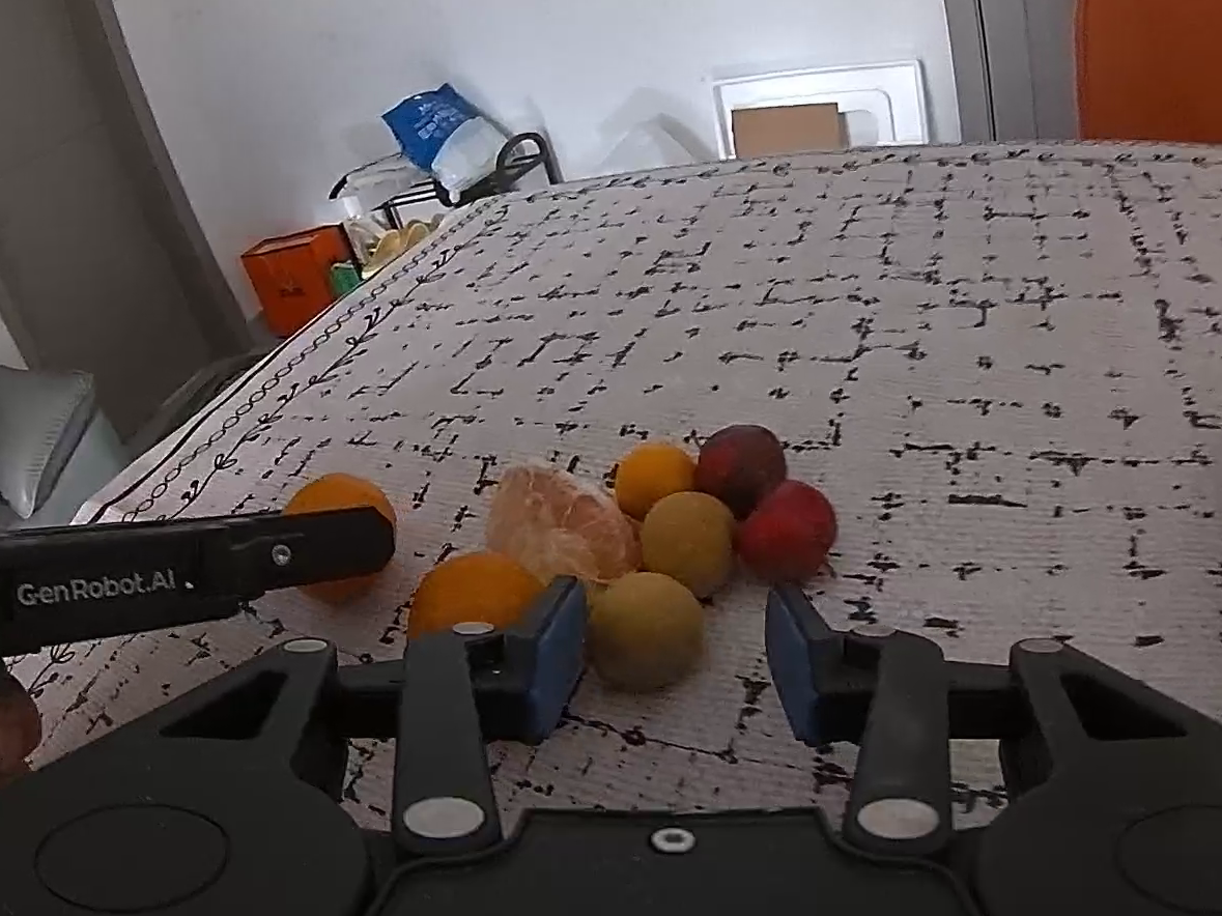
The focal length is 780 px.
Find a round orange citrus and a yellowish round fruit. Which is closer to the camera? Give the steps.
Round orange citrus: pixel (653, 471), depth ≈ 20.6 cm
Yellowish round fruit: pixel (642, 622), depth ≈ 16.5 cm
Depths: 16.5 < 20.6
Answer: yellowish round fruit
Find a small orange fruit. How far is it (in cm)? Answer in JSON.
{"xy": [481, 584], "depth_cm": 16.1}
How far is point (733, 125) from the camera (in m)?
1.615
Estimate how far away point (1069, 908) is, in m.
0.042
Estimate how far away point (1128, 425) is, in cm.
19.6
